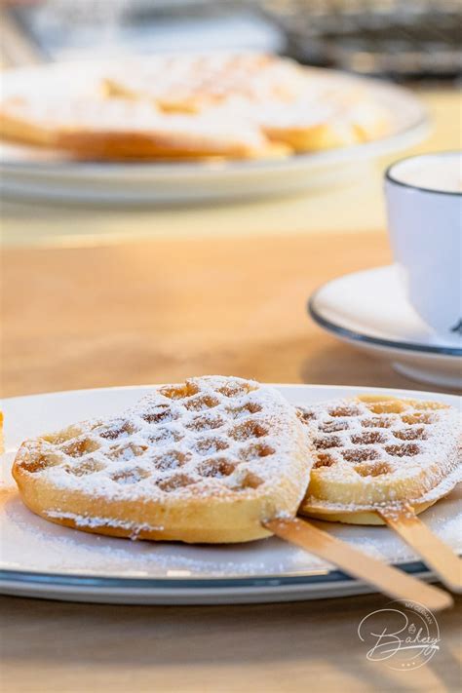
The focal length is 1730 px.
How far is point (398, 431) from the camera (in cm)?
55.9
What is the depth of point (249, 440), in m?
0.528
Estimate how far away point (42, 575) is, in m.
0.487
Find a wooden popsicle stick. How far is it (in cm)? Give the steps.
Pixel: (360, 562)
Edges: (266, 521), (449, 605)
Span in pixels = sqrt((449 - 266)^2 + (605 - 521)^2) = 201 px
Real span ≈ 5.5 cm
Distance = focal length * real span / span in pixels = 1730 * 5.5 / 201 = 47.3 cm
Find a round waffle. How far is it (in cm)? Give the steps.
Pixel: (173, 464)
Edges: (19, 484), (305, 449)
Span in pixels = sqrt((305 - 19)^2 + (484 - 449)^2) = 288 px
Real span ≈ 8.7 cm
Distance = focal length * real span / span in pixels = 1730 * 8.7 / 288 = 52.3 cm
